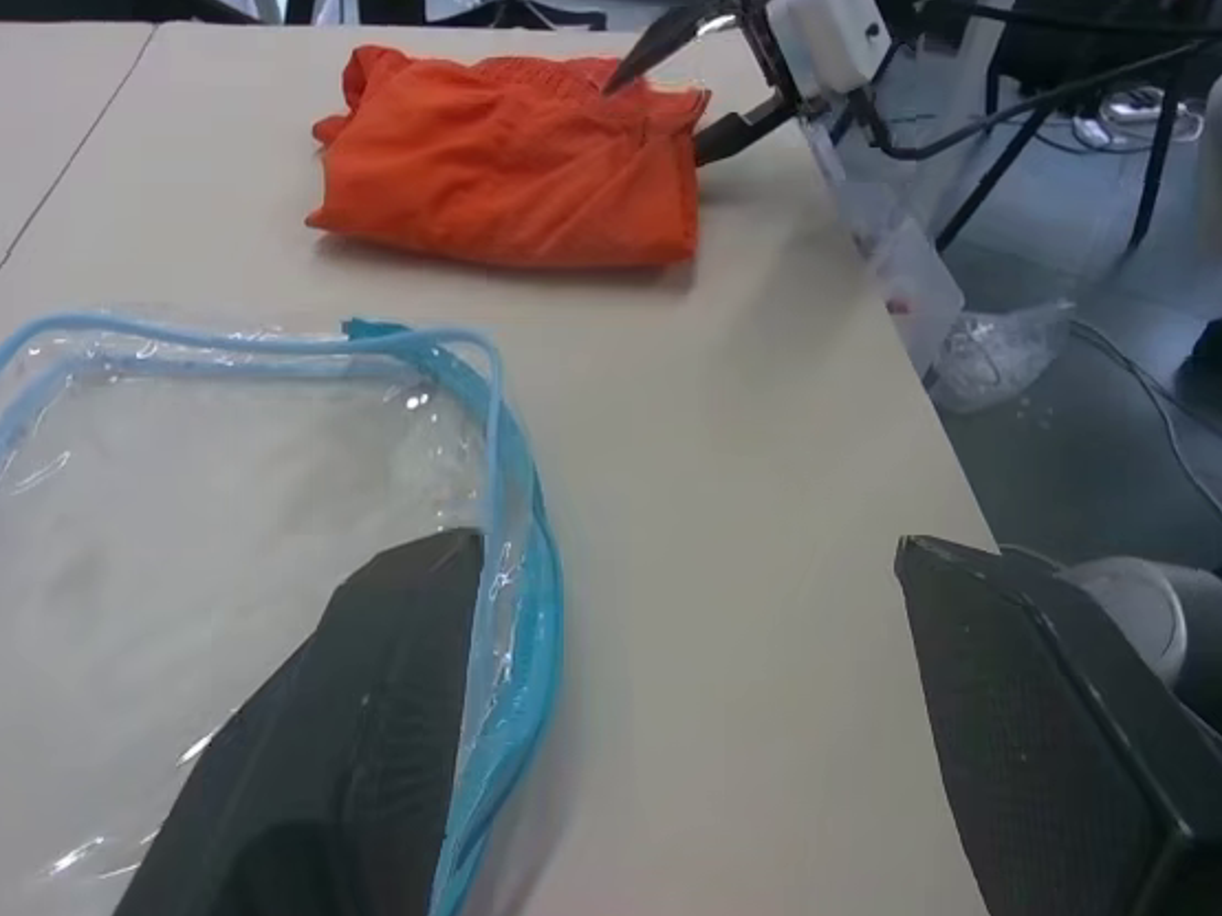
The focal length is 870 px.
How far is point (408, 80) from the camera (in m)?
0.420
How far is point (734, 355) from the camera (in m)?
0.340
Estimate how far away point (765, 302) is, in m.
0.364
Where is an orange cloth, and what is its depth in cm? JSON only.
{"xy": [494, 159], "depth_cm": 39.1}
